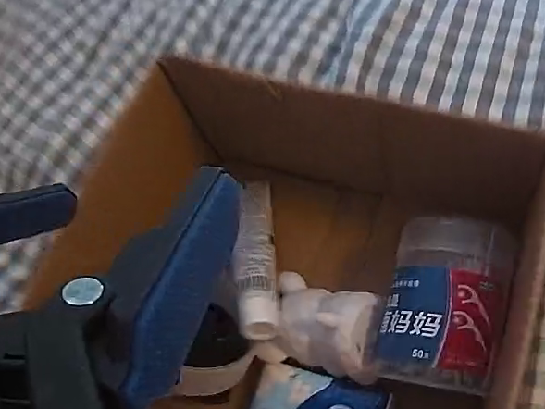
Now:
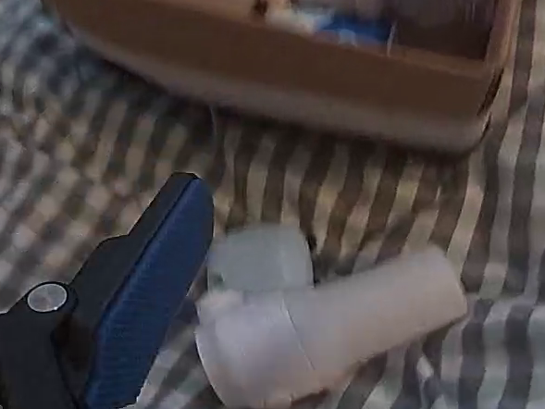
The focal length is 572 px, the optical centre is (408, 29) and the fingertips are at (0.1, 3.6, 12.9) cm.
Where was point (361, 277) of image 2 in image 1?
out of view
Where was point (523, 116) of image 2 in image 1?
out of view
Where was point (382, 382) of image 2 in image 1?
out of view
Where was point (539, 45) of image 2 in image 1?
[540, 393]
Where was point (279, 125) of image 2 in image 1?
out of view
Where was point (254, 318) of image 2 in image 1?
out of view
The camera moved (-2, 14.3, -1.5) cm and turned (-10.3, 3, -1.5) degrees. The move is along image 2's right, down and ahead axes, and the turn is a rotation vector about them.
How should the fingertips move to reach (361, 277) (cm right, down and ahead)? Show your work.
Same point in image 1: out of view, so can't triangulate
Depth ≈ 20.4 cm
Right of the camera ≈ -1.8 cm
Down from the camera ≈ 9.5 cm
Offset = (right, down, depth) - fingertips = (-1.8, 9.5, 20.4) - (0.1, 3.6, 12.9) = (-1.9, 5.9, 7.5) cm
Is that point where the fingertips would close? no
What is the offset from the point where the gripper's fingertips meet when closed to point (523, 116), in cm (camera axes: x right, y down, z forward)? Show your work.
Same point in image 1: out of view, so can't triangulate
Depth ≈ 28.2 cm
Right of the camera ≈ 5.8 cm
Down from the camera ≈ 4.4 cm
Offset = (right, down, depth) - fingertips = (5.8, 4.4, 28.2) - (0.1, 3.6, 12.9) = (5.7, 0.8, 15.3) cm
Is that point where the fingertips would close? no
